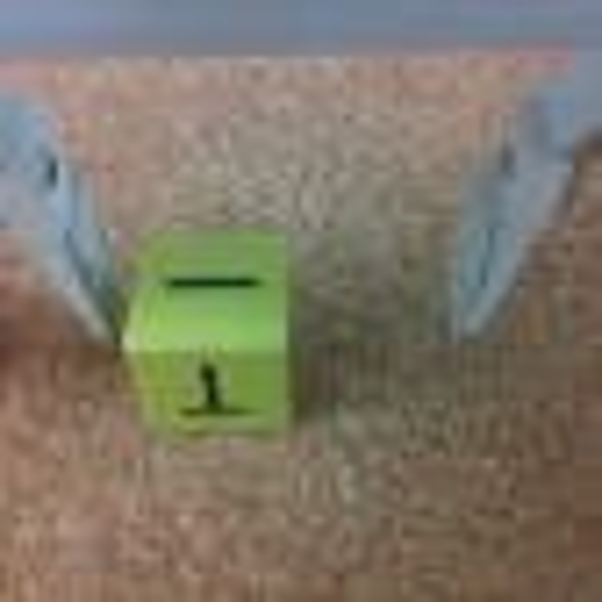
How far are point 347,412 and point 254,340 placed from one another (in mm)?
40

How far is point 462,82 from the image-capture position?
0.28 meters

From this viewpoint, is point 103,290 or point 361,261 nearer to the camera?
point 103,290

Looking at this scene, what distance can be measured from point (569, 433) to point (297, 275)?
8.4 cm

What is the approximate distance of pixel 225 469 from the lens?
17.7 cm

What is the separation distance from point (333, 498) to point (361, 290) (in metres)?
0.06

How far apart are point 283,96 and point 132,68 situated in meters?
0.06

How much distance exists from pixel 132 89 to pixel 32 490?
15.6cm

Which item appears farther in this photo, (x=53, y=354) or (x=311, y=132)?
(x=311, y=132)

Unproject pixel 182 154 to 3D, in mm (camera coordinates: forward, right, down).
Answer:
(251, -42, -49)

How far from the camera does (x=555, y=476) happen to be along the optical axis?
0.17 metres

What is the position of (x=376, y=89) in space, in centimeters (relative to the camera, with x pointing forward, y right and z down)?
(27.4, 2.5, -7.7)

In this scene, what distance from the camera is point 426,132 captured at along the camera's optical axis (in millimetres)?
258

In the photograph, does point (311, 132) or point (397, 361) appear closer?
point (397, 361)

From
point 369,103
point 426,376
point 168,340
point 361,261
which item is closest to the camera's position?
point 168,340

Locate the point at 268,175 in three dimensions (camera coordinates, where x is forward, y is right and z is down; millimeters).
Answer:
(244, -13, -41)

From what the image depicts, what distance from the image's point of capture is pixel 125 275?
216 mm

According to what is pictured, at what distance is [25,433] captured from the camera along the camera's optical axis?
0.18 m

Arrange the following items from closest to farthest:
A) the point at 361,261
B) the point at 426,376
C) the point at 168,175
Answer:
the point at 426,376 → the point at 361,261 → the point at 168,175

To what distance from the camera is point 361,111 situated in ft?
0.87

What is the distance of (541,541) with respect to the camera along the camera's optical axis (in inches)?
6.49

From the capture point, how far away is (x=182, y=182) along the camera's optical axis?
9.52 inches

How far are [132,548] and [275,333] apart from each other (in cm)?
5.7
